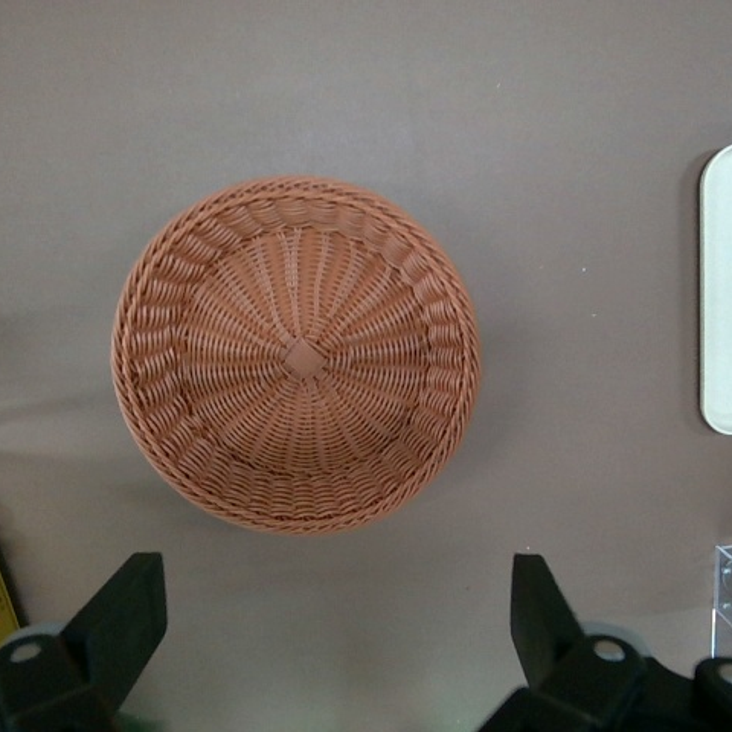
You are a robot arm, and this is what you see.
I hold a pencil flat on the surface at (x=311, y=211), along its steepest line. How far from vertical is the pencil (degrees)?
30
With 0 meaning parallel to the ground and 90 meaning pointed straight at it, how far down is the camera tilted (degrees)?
77
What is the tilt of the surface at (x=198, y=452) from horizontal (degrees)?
58
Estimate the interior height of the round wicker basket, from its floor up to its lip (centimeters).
4.6
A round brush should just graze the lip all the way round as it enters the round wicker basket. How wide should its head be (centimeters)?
27.3
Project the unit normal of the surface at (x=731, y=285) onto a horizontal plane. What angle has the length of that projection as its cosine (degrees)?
90
